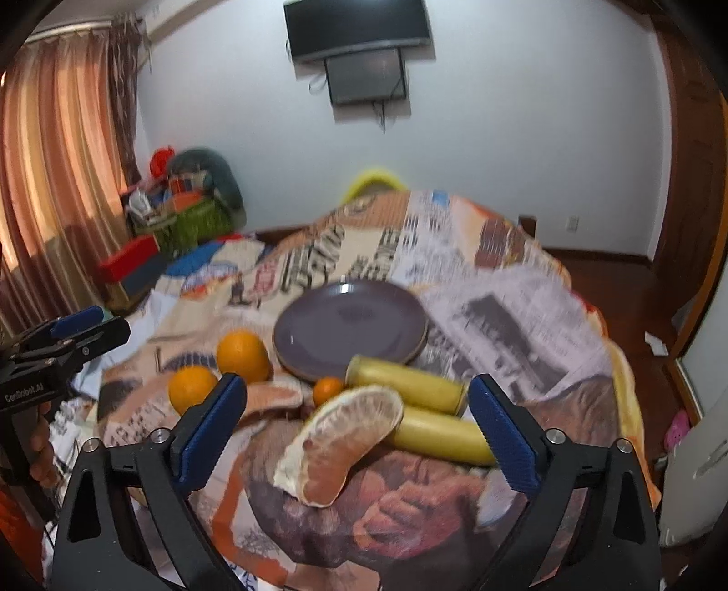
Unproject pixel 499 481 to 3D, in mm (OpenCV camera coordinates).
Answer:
(115, 144, 170)

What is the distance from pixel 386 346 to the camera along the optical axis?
325mm

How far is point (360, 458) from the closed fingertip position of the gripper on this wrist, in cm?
10.3

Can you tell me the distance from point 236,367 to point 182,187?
167.0cm

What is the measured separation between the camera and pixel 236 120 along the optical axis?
4.454 ft

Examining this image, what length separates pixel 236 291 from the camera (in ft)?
1.55

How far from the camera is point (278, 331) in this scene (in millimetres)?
354

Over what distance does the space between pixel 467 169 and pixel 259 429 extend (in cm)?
155.7

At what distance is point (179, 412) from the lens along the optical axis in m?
0.24

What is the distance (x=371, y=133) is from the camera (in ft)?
4.34

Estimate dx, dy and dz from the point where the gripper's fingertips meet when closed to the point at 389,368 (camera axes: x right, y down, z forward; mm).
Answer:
(29, 23, 115)

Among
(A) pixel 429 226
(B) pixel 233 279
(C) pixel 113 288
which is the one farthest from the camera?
(C) pixel 113 288

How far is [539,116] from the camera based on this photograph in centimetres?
103.5

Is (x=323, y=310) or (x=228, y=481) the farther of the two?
(x=323, y=310)

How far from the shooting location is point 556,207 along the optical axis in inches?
51.98

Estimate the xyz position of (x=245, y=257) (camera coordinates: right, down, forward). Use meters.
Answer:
(-0.433, -0.170, 1.033)

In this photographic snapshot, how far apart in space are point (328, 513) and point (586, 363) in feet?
1.09

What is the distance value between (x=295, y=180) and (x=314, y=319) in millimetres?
1426

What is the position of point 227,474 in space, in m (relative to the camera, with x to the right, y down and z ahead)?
(-0.113, 0.153, 0.196)

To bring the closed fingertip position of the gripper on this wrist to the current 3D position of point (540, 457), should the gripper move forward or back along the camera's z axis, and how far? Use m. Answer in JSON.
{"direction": "back", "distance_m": 0.072}

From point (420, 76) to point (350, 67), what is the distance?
361 millimetres

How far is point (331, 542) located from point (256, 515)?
0.212ft

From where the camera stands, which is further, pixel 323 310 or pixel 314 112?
pixel 314 112

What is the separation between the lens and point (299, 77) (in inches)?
46.11

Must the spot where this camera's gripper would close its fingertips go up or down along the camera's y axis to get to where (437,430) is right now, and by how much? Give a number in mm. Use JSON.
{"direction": "down", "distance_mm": 65}

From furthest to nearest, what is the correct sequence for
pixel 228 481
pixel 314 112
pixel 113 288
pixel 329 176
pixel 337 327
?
1. pixel 329 176
2. pixel 314 112
3. pixel 113 288
4. pixel 337 327
5. pixel 228 481

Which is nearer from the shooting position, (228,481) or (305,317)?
(228,481)
